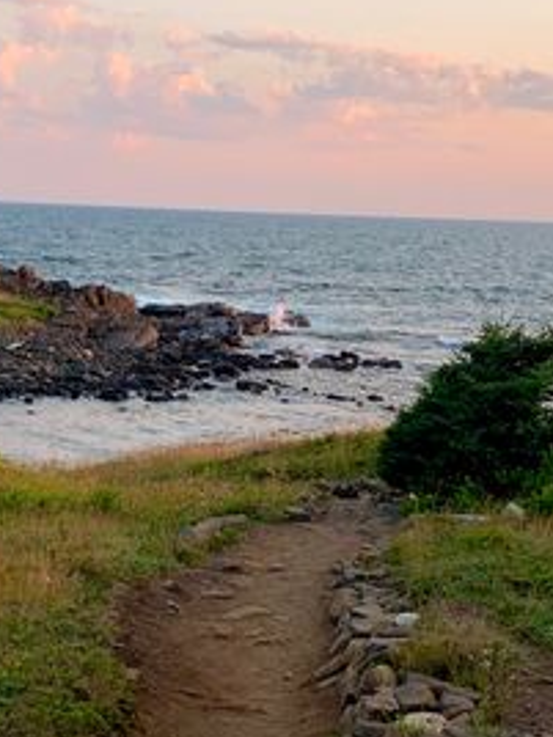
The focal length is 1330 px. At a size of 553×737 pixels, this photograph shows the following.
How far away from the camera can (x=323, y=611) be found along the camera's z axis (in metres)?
14.3

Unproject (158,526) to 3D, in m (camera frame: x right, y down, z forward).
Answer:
(-1.61, 2.16, 18.02)

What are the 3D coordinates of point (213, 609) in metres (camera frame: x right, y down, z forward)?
(-0.69, 2.61, 14.37)

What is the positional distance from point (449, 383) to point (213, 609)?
27.4 ft

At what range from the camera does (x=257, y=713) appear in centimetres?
1129

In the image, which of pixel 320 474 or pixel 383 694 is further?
pixel 320 474

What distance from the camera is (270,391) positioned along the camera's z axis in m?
51.6

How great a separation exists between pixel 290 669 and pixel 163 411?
1350 inches

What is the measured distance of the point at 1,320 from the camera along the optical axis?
219 feet

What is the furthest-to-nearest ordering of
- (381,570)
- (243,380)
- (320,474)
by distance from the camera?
(243,380) > (320,474) > (381,570)

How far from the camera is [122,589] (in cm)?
1400

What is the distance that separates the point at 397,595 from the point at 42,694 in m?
4.86

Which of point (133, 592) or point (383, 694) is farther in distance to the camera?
point (133, 592)

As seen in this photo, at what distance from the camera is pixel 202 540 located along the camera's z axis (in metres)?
17.2

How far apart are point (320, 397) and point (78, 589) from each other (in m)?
37.3

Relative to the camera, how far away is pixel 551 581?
13.9 metres

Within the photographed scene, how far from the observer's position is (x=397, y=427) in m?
22.2

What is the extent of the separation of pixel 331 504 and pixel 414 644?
357 inches

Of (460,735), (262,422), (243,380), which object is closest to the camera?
(460,735)

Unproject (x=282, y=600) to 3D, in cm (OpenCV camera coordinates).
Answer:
(6, 259, 1477)

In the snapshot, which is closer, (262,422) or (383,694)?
(383,694)

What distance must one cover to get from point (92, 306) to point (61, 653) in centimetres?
6209

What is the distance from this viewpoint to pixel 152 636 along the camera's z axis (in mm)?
12848
